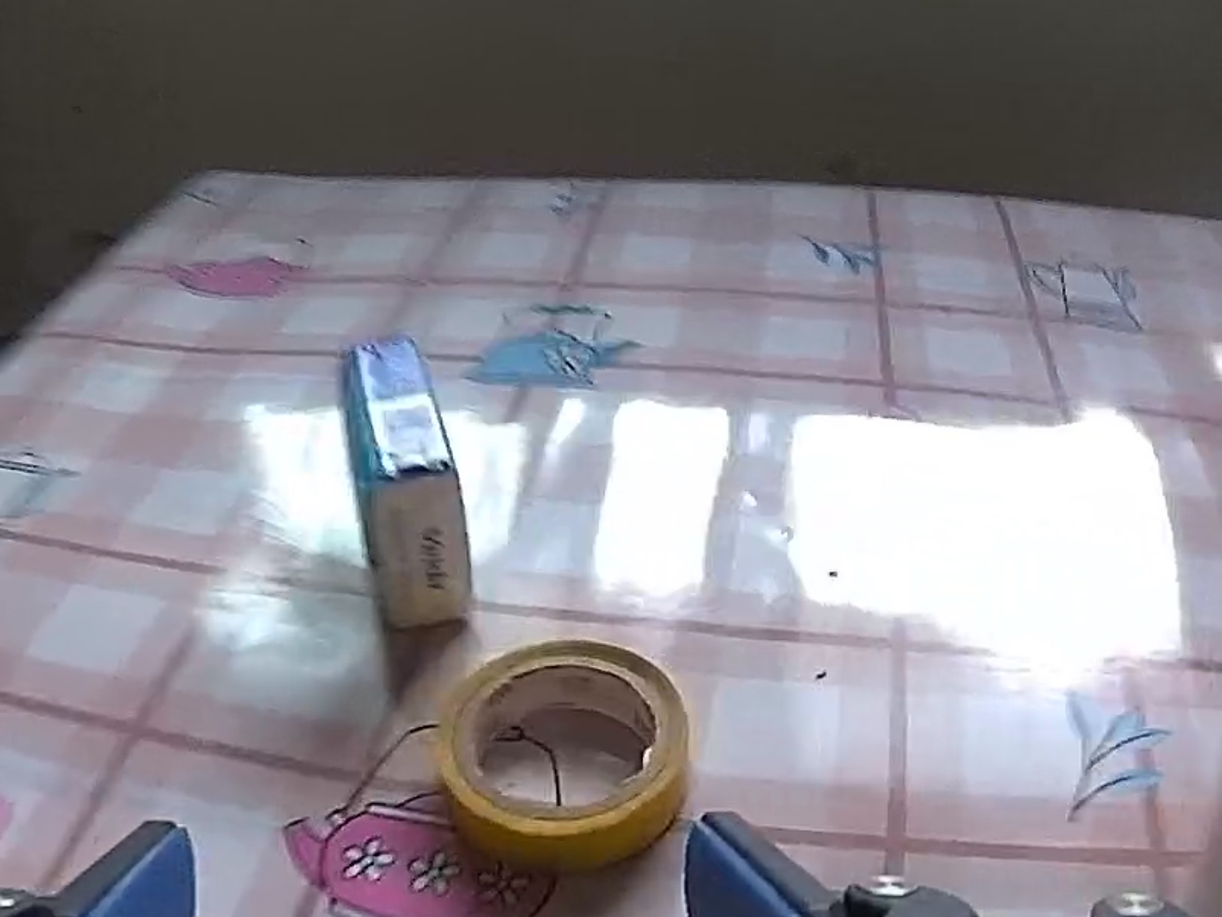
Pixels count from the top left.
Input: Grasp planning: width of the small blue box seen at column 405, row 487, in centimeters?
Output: 2.7cm
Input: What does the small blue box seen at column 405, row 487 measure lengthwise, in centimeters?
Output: 8.6cm
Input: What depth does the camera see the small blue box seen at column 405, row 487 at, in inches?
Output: 11.2in
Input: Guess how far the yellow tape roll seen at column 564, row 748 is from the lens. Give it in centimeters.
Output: 26.8cm
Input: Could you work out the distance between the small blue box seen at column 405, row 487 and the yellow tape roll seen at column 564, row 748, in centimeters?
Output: 7.7cm
